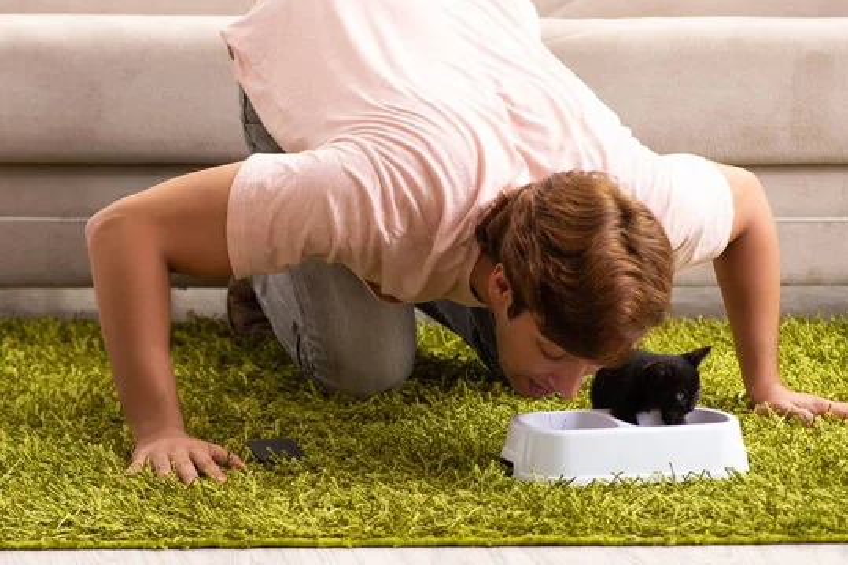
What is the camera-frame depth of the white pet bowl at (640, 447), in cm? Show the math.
Opposite edges: (501, 449), (745, 444)
Actual size parallel to the image plane ≈ 29.9 cm
Size in pixels = √((745 − 501)² + (449 − 444)²) = 244 px
Focal length ≈ 2680 px
Distance = focal length × actual size ÷ size in pixels = 2680 × 29.9 ÷ 244 = 328.4 cm
